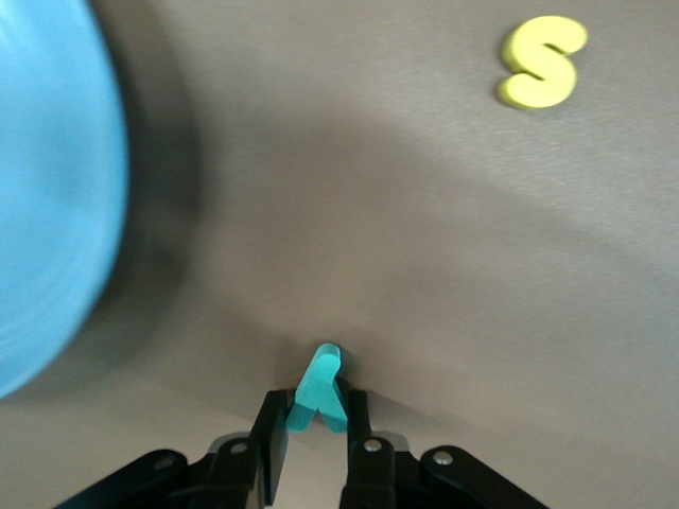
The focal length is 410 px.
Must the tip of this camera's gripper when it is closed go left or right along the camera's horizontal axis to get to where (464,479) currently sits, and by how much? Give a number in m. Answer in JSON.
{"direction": "right", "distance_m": 0.040}

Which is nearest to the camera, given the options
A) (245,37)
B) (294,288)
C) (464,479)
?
(464,479)

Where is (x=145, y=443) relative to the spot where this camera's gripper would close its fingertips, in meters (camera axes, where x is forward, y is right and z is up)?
(0.005, -0.072, -0.015)

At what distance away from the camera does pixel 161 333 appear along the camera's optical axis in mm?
156

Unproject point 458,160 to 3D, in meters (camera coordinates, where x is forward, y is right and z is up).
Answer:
(0.133, 0.037, 0.032)

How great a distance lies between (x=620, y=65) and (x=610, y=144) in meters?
0.023

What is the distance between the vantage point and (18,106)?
0.132 meters

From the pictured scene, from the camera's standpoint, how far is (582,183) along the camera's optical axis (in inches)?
5.19

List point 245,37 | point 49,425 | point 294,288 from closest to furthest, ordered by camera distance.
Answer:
1. point 245,37
2. point 294,288
3. point 49,425

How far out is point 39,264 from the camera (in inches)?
5.68

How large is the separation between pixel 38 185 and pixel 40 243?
20 mm

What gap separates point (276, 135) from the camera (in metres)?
0.134

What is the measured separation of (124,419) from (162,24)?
148 millimetres

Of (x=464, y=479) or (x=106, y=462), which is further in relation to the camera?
(x=106, y=462)

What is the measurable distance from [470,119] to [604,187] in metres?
0.049

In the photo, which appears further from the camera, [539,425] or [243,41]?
[539,425]

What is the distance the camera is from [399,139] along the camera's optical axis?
0.132 meters

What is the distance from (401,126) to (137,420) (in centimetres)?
15.4

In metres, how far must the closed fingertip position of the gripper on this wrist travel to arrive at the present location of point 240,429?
0.032

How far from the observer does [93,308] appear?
15.5 centimetres

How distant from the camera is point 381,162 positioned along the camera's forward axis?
0.441 ft

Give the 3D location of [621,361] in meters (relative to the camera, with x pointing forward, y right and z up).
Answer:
(0.146, 0.100, -0.037)

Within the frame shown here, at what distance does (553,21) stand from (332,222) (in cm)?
8.7

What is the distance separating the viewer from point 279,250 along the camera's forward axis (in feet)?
0.474

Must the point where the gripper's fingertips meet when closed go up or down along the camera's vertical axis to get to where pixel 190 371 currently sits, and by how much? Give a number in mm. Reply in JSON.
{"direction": "up", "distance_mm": 18}

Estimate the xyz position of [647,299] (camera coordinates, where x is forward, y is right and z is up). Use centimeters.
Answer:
(14.0, 10.5, -1.4)

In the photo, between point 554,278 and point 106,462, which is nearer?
point 554,278
